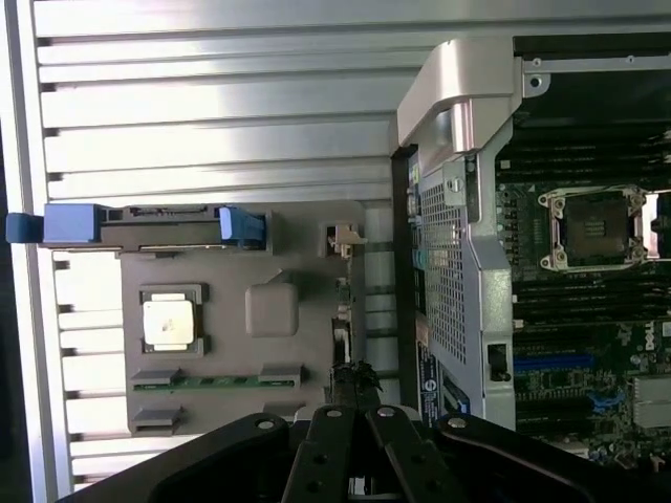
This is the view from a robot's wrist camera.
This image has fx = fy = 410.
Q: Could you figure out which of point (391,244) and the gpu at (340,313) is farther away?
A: point (391,244)
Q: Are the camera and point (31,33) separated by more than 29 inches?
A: no
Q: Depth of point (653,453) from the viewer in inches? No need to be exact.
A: 15 inches
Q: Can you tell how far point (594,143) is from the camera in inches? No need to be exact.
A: 14 inches
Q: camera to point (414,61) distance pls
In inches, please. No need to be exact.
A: 15 inches
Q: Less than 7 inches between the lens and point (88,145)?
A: no
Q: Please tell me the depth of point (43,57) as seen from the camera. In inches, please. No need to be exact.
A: 15 inches
